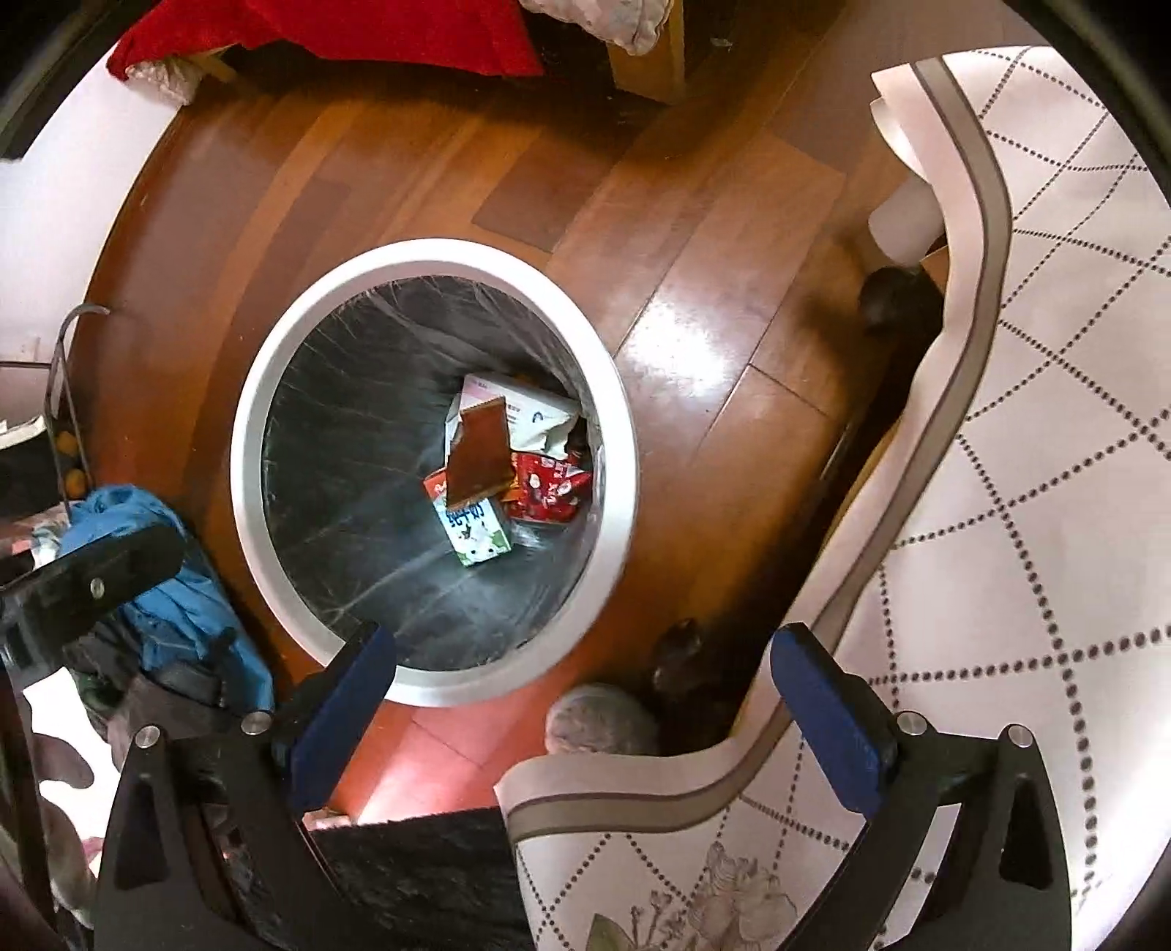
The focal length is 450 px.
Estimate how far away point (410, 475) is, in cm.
37.8
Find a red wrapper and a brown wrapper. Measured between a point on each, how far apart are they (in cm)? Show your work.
Red wrapper: at (550, 486), depth ≈ 34.7 cm
Brown wrapper: at (480, 456), depth ≈ 33.9 cm
Offset across the image ≈ 5.7 cm
Depth offset = 34.7 - 33.9 = 0.8 cm
Total distance = √(offset across the image² + depth offset²) = √(5.7² + 0.8²) = 5.8 cm
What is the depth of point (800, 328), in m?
0.401
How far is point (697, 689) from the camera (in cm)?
39.1
